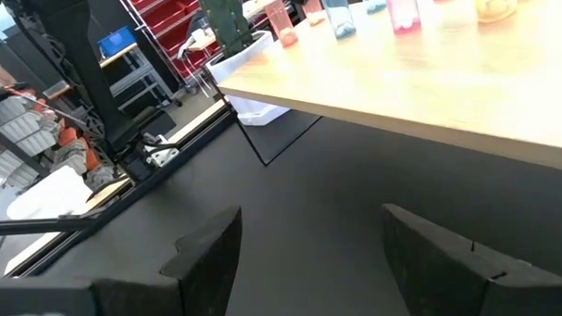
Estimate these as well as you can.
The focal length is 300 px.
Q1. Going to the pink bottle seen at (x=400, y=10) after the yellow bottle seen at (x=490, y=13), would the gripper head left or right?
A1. left

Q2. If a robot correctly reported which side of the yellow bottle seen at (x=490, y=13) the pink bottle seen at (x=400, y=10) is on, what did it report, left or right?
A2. left

